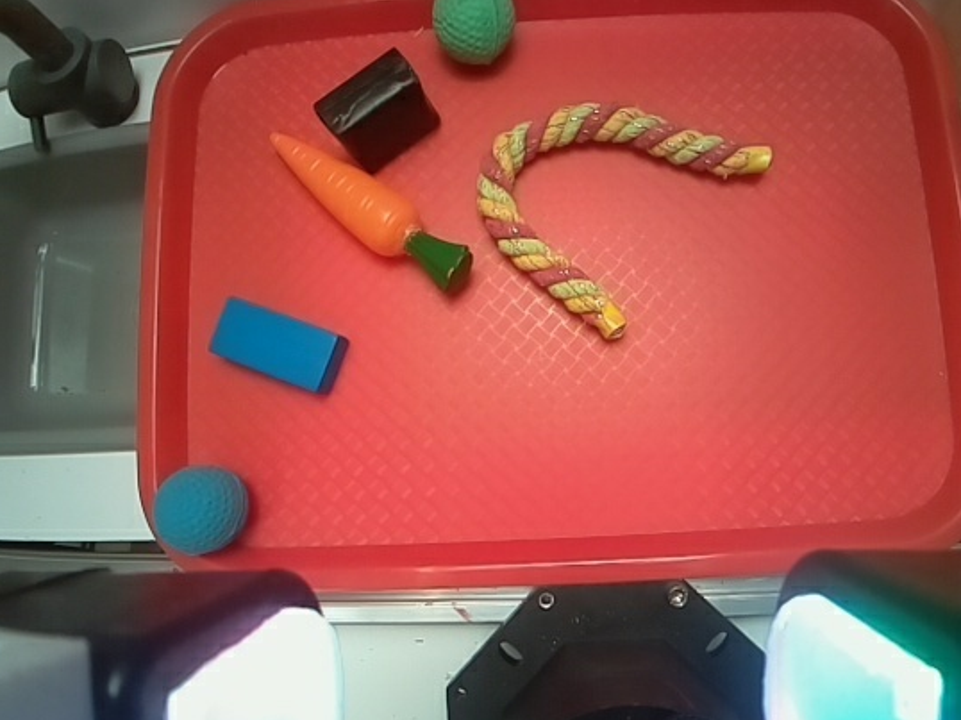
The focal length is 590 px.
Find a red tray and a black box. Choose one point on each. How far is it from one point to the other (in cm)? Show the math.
Red tray: pixel (885, 313), depth ≈ 28.4 cm
Black box: pixel (377, 111), depth ≈ 26.7 cm
Offset in the image plane ≈ 26.2 cm
Depth offset = 28.4 - 26.7 = 1.7 cm
Total distance = √(offset in the image plane² + depth offset²) = √(26.2² + 1.7²) = 26.3 cm
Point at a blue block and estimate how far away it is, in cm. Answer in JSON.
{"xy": [279, 345], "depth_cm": 27.9}
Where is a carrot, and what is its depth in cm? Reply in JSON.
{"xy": [358, 209], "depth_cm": 27.9}
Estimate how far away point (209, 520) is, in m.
0.26
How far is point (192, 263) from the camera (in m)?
0.30
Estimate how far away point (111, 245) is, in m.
0.30
